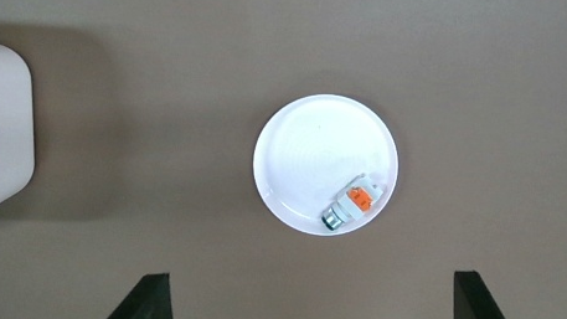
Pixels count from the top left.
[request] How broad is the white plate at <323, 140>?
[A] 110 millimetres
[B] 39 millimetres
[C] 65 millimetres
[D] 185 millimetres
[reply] [D]
